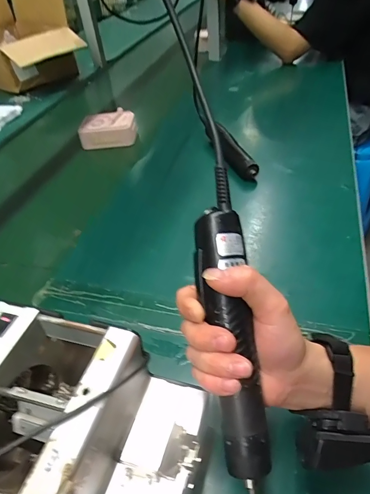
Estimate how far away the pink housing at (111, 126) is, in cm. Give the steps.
Endpoints: (78, 129), (137, 129)
Real span: about 14.6 cm
Apparent span = 137 - 78 = 59 px
Focal length: about 340 px
Depth = focal length * real span / apparent span = 340 * 14.6 / 59 = 84.1 cm
